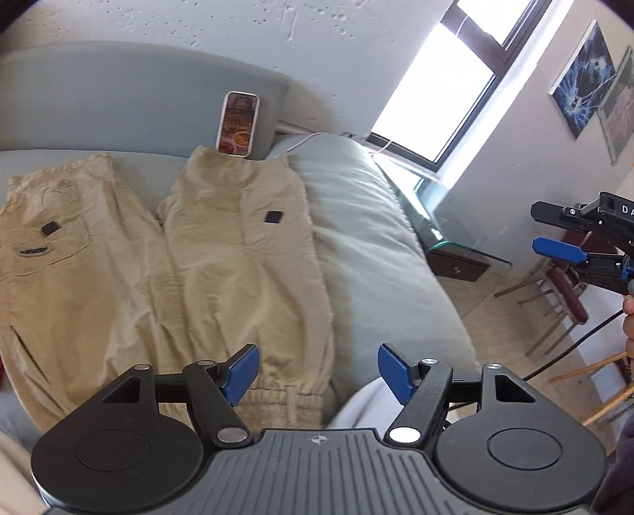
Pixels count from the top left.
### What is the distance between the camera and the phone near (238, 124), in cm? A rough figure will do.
around 62cm

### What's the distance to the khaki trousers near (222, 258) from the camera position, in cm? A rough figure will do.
around 42cm

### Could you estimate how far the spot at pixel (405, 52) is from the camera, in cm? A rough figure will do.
around 71cm

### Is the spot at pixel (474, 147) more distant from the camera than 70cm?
yes

